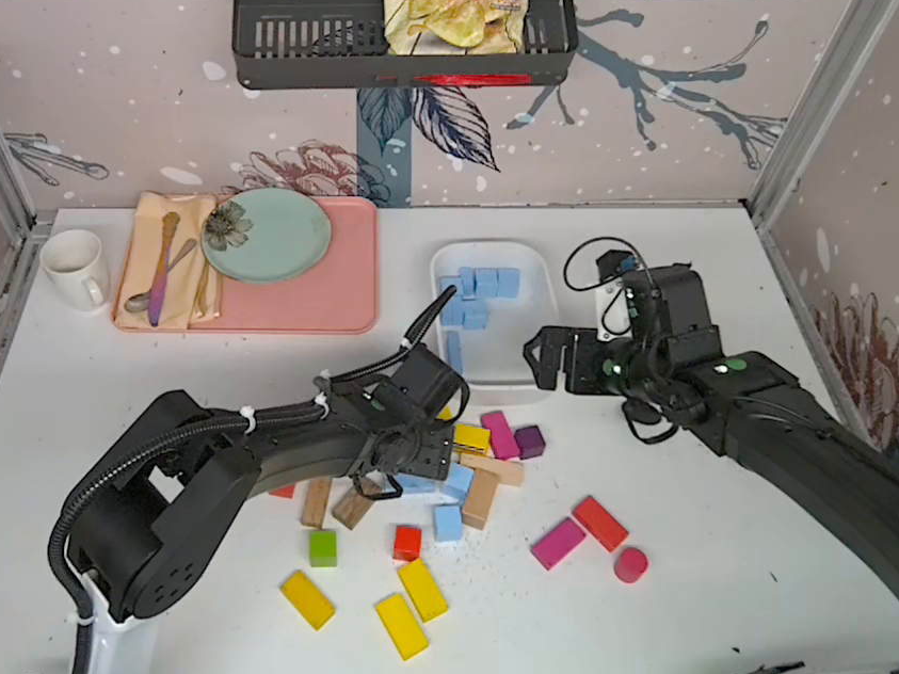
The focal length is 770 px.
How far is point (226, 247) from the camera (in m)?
1.164
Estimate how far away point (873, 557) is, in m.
0.491
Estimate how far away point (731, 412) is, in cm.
58.7
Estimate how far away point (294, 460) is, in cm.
58.8
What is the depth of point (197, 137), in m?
1.174
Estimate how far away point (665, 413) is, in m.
0.642
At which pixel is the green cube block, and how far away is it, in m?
(323, 546), 0.879 m
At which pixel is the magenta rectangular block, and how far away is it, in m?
(556, 546), 0.885 m
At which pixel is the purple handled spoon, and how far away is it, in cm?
(156, 301), 110.6 cm
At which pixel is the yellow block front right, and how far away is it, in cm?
(431, 602), 84.3 cm
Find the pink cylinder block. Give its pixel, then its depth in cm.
(630, 563), 85.9 cm
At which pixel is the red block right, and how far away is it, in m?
(612, 535), 0.888 m
